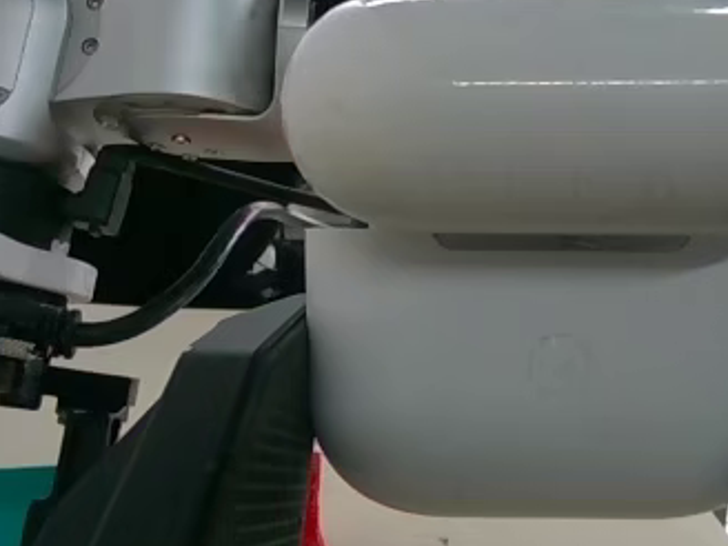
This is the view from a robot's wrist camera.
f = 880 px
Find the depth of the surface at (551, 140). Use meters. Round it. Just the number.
0.07
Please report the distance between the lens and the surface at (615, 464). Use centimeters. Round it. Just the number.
8
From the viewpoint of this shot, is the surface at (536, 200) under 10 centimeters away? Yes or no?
Yes.
